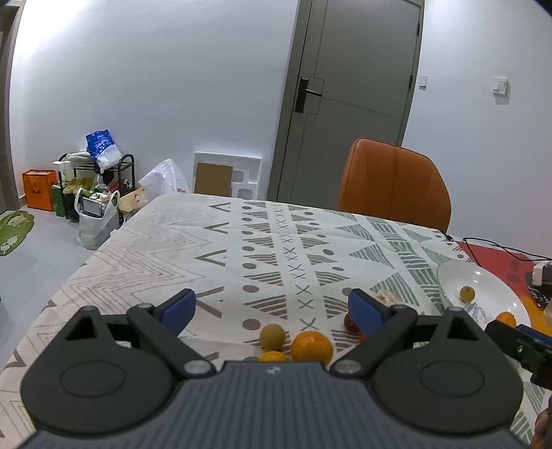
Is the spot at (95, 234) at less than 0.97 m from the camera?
No

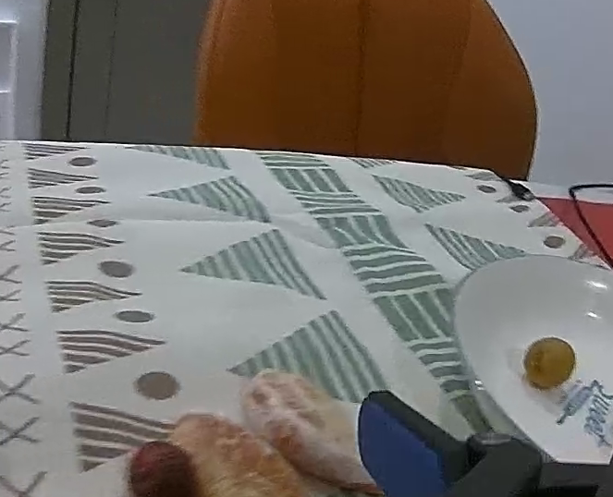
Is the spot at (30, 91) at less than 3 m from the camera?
Yes

